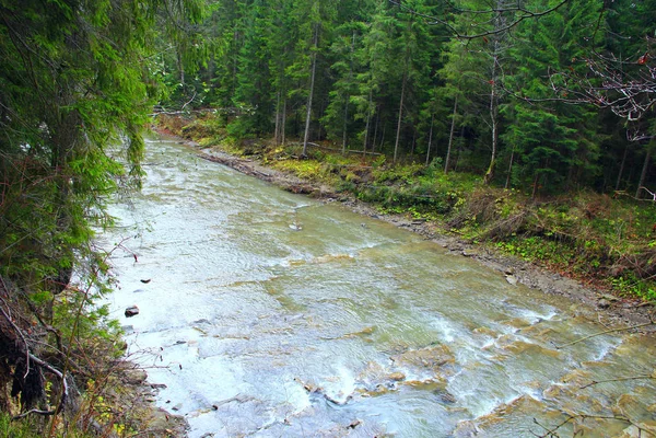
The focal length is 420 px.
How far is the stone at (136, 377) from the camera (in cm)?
713.3
